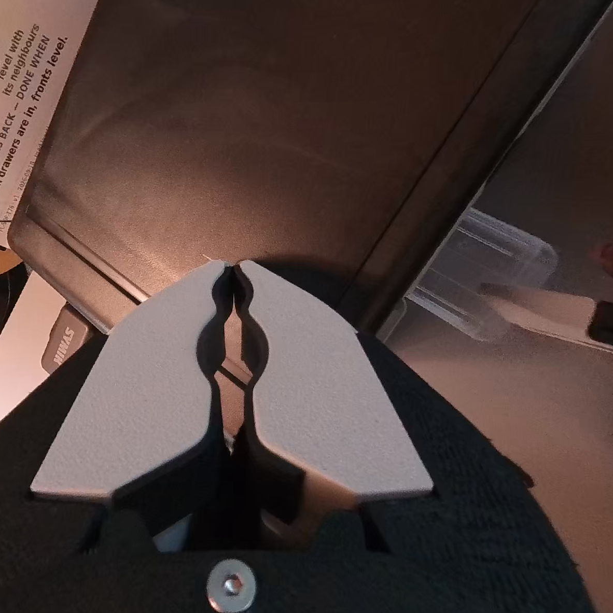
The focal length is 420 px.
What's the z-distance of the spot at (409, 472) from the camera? Close to 7.1 cm.
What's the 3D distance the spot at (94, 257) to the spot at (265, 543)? Straight line: 25.0 cm.
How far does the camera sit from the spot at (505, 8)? Its depth is about 12.0 cm.
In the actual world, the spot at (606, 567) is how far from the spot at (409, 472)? It comes to 34.2 cm.
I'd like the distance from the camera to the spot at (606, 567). It's roughly 32.3 cm from the lens.
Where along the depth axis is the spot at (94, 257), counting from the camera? I'd estimate 16.1 cm.
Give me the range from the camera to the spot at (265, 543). It's about 30.9 cm away.
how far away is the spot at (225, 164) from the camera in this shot About 14.3 cm.
